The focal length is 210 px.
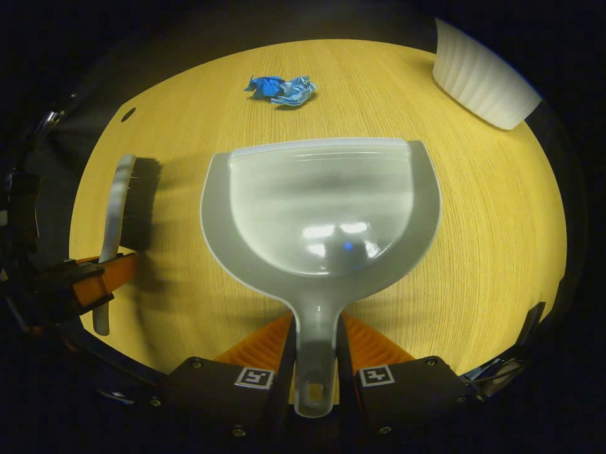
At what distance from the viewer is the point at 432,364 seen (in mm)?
56

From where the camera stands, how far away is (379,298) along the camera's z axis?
0.515ft

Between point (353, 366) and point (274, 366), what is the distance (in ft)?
0.126

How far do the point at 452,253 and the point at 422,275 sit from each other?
0.042m

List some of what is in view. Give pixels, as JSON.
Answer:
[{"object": "blue trash", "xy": [282, 90]}, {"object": "dustpan", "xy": [322, 208]}, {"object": "desk", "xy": [485, 239]}, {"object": "broom", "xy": [119, 202]}, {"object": "white bin", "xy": [482, 82]}]

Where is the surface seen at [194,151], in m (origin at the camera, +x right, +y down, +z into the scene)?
(-0.145, -0.112, 0.222)

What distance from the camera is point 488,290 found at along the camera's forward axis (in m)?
0.138

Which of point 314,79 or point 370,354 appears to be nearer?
point 370,354

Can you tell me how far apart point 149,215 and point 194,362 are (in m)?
0.229

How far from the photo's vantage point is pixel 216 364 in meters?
0.067

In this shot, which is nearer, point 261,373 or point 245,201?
point 261,373

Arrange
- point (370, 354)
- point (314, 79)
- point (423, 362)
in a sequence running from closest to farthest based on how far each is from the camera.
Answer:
1. point (423, 362)
2. point (370, 354)
3. point (314, 79)

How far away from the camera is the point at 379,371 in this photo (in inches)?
2.38

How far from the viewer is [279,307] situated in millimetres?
167

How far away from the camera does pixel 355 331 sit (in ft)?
0.353

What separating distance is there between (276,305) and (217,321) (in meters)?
0.070

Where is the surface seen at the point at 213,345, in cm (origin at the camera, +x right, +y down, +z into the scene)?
(-10.0, 14.2, 16.6)

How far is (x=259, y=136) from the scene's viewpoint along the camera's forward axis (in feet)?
0.696
